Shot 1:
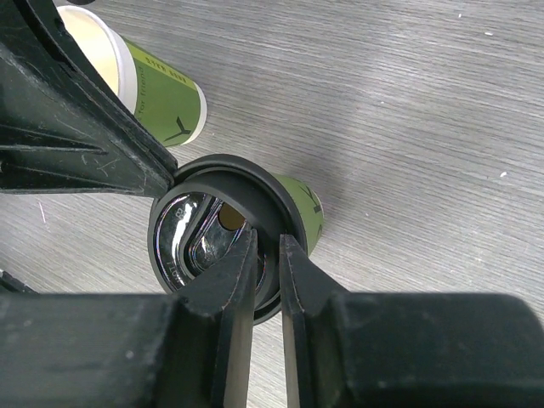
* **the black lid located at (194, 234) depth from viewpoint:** 0.160 m.
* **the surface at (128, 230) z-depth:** 0.337 m.
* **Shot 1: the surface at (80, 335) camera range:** 0.031 m.
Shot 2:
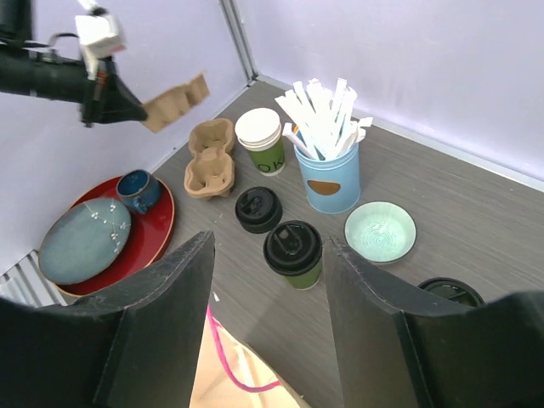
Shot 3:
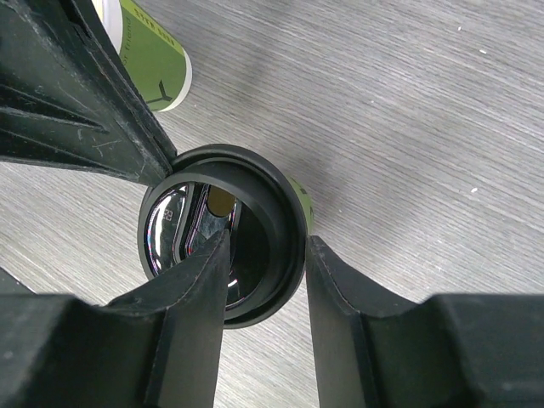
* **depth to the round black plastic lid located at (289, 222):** 0.147 m.
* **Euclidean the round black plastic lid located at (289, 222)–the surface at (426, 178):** 0.134 m.
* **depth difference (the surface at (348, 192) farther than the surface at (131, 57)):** 0.054 m.
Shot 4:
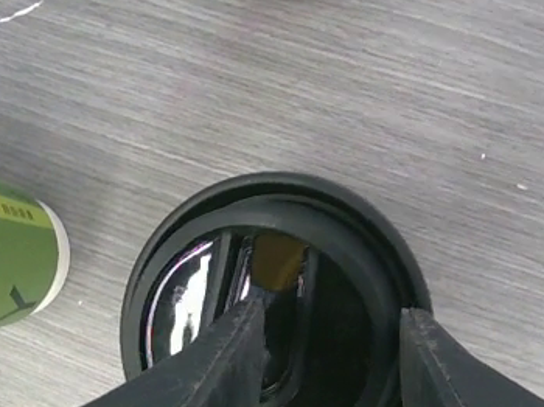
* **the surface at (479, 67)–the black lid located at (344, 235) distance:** 0.151 m.
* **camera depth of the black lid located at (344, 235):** 0.153 m.
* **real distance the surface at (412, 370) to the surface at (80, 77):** 0.248 m.
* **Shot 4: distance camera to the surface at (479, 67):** 0.266 m.
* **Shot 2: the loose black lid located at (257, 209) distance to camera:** 0.632 m.
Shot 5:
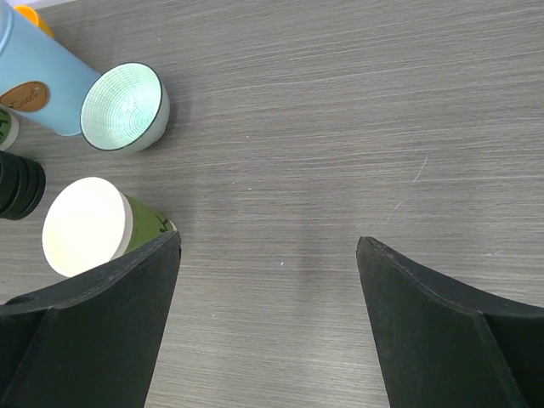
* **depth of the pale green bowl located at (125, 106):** 0.423 m.
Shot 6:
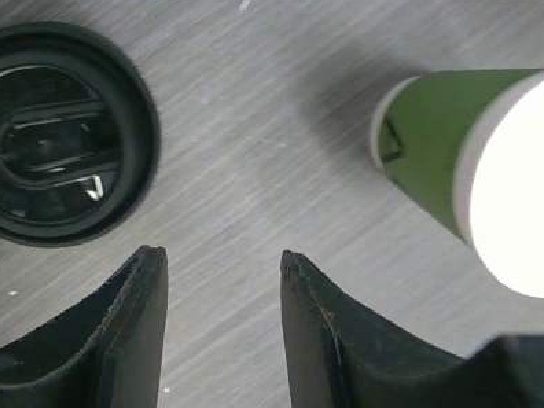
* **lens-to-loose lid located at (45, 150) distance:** 0.207 m.
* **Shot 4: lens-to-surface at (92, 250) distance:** 0.299 m.
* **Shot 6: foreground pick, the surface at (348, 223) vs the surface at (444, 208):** The surface at (444, 208).
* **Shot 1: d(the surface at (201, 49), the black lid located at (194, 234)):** 0.196 m.
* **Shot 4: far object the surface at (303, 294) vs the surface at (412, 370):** The surface at (303, 294).
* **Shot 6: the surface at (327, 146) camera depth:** 0.287 m.
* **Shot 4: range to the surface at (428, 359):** 0.102 m.
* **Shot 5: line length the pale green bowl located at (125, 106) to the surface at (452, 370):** 0.449 m.
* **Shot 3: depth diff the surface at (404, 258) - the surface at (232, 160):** 0.088 m.
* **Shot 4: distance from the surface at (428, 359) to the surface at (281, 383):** 0.058 m.
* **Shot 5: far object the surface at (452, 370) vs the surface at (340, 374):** The surface at (340, 374).
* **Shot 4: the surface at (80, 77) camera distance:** 0.310 m.
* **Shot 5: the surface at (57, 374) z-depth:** 0.067 m.
